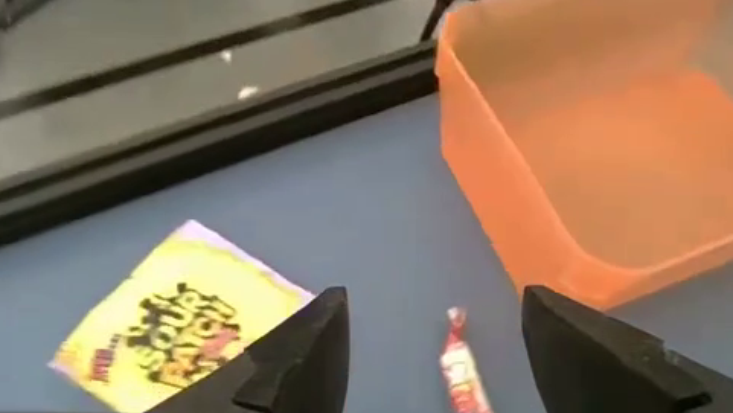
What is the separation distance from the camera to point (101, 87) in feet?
4.63

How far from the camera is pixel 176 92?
1.40m

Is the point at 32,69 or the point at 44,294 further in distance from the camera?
the point at 32,69

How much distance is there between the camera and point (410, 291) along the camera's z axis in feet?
0.67

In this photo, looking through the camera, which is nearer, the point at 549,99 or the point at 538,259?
the point at 538,259

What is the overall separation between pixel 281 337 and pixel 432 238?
14.5 centimetres

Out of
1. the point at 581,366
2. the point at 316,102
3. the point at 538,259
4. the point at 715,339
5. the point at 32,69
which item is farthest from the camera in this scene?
the point at 32,69

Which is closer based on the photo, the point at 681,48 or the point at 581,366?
the point at 581,366

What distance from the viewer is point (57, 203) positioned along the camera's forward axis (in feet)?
0.68

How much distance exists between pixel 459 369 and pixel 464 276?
4.4 centimetres

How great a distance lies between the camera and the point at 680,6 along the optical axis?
23.4 cm

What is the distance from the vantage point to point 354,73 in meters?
0.25

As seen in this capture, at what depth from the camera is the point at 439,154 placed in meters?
0.24

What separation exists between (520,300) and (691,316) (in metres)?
0.07

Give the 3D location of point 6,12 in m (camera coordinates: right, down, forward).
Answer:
(-1.075, -0.578, 1.542)

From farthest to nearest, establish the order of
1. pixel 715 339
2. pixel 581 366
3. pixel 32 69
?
pixel 32 69 > pixel 715 339 > pixel 581 366

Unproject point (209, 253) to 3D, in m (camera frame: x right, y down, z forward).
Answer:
(-0.063, 0.019, 0.202)

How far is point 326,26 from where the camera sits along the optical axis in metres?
1.55

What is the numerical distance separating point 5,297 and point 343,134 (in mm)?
158

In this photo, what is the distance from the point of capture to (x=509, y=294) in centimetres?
20.3

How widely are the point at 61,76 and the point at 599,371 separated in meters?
1.67

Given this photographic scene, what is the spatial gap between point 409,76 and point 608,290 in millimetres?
148

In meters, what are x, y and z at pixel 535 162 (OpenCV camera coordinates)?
(0.081, -0.021, 0.233)
